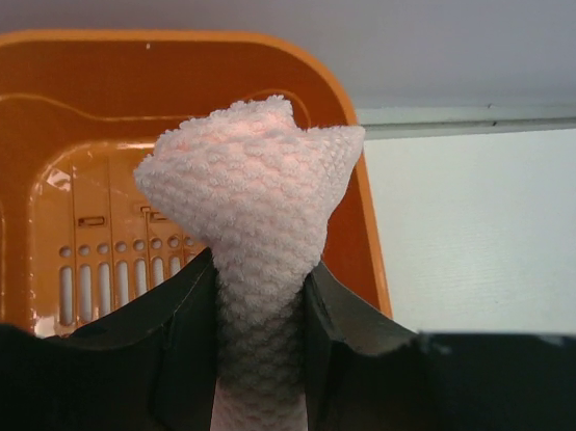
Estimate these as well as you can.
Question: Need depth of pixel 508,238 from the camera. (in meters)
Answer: about 0.490 m

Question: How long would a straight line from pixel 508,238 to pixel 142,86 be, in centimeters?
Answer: about 43.4 cm

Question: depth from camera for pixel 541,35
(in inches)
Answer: about 14.6 in

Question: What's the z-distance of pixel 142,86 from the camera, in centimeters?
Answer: about 30.4 cm

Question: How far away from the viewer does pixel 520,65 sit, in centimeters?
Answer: about 42.5 cm

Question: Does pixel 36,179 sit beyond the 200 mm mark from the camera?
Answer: yes

